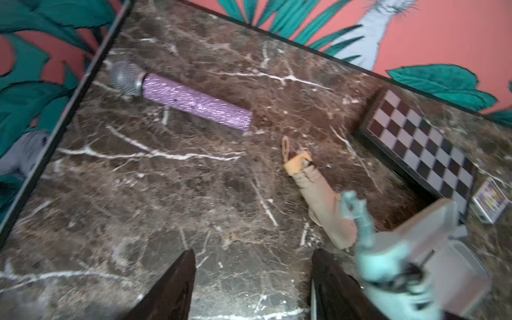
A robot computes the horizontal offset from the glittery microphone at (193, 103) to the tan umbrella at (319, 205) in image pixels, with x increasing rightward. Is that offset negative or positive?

positive

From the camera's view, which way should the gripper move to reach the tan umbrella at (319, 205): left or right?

right

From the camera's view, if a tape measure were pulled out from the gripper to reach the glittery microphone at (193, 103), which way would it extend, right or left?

left

